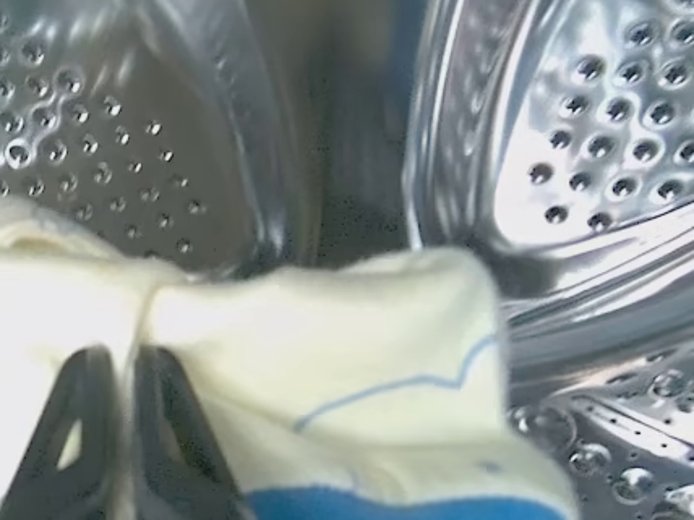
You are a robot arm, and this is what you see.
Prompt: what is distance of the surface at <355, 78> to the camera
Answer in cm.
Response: Roughly 29.5 cm.

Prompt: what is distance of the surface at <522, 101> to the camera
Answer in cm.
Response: Roughly 30.5 cm.

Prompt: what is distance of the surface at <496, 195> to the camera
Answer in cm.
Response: Roughly 32.6 cm.

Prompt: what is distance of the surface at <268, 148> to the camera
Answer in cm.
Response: Roughly 31.4 cm.

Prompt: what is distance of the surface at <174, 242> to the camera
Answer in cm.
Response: Roughly 34.3 cm.

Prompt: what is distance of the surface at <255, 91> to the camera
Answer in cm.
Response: Roughly 30.0 cm.

